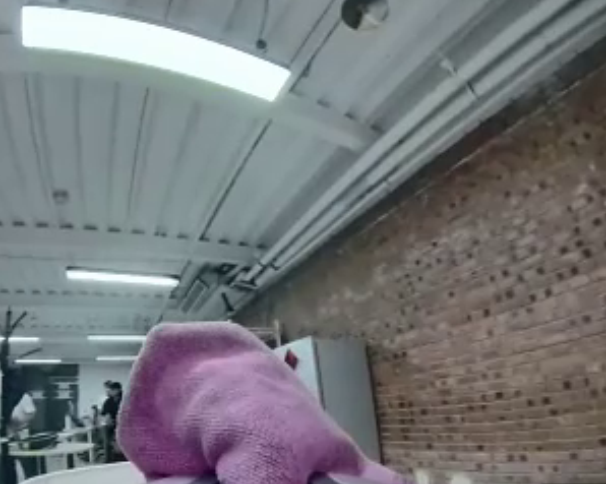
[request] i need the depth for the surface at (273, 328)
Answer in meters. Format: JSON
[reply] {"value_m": 3.372}
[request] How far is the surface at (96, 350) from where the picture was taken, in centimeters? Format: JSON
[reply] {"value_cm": 416.8}
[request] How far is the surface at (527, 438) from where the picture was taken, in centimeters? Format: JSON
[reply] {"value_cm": 122.0}
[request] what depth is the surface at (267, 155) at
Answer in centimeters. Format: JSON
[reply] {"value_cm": 241.9}
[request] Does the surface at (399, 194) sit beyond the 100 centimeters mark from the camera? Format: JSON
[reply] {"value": true}
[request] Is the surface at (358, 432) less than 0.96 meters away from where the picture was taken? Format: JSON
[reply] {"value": false}
